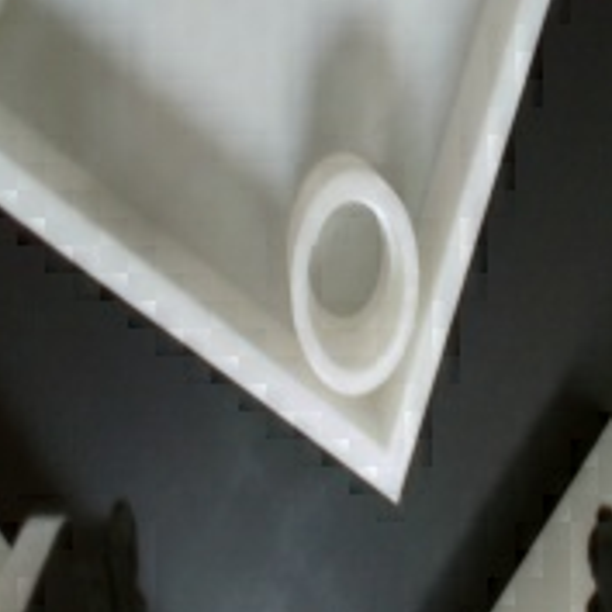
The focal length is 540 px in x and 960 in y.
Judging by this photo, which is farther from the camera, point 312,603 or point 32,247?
point 312,603

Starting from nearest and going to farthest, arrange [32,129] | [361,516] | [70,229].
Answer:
[70,229], [32,129], [361,516]

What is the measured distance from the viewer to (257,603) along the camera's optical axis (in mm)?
173

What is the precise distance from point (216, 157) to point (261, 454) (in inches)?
2.07

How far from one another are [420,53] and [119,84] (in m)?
0.086

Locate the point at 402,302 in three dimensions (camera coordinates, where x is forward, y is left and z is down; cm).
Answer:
(13.7, -2.4, 0.0)

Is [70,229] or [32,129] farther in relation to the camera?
[32,129]

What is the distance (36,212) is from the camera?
5.05 inches

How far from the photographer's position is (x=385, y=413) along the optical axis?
14.6 cm

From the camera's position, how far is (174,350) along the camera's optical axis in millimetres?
163

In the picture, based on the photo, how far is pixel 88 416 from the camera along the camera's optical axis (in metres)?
0.163

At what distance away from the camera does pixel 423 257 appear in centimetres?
15.2

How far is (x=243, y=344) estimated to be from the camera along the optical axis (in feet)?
0.434

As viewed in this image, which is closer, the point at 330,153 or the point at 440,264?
the point at 440,264

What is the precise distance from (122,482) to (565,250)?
0.468 feet

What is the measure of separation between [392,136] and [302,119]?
27 millimetres

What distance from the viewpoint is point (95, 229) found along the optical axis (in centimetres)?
13.1

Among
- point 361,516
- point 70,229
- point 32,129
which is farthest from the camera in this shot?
point 361,516

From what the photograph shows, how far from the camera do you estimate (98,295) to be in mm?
159

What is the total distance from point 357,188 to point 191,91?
0.053m

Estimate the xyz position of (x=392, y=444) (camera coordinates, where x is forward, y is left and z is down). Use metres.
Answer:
(0.139, -0.022, 0.020)

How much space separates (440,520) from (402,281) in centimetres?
6.3

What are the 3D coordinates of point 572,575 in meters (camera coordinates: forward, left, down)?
(0.164, -0.080, 0.046)
